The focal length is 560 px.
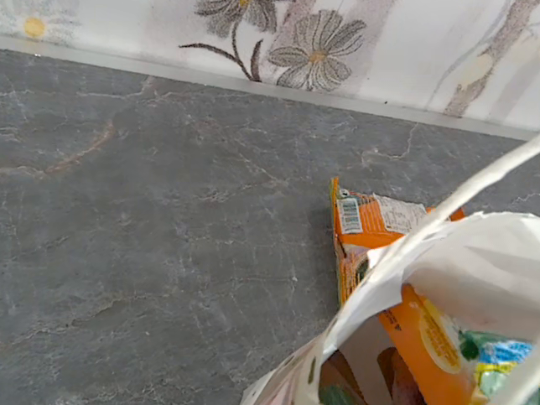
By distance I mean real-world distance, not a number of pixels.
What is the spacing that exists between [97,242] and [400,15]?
38.0 centimetres

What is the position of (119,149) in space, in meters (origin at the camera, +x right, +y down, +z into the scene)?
(-0.127, -0.043, 0.472)

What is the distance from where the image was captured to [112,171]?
458mm

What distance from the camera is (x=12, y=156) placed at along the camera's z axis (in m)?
0.431

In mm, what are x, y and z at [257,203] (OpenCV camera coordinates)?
(-11, -1, 499)

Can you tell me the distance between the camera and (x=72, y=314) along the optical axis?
0.387 m

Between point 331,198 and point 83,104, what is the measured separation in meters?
0.231

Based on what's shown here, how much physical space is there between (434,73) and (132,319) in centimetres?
45.0

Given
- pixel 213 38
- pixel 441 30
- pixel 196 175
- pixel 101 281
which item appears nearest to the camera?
pixel 101 281

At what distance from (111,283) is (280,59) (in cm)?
30.5

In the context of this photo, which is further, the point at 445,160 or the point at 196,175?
the point at 445,160

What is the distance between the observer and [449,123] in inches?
27.16

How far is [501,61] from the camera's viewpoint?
0.667m

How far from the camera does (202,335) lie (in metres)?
0.416

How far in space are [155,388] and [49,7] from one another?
13.14 inches

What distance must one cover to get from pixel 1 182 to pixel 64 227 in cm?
5.8

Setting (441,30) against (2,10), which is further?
(441,30)

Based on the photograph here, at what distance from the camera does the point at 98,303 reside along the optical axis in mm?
397

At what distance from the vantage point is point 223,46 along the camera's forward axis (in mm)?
574

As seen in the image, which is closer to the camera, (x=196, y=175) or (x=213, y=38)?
(x=196, y=175)

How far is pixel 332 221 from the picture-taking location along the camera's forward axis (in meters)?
0.521

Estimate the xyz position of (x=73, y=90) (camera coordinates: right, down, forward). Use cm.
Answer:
(-17.3, -9.3, 48.7)

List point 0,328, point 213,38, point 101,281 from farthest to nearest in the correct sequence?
point 213,38, point 101,281, point 0,328
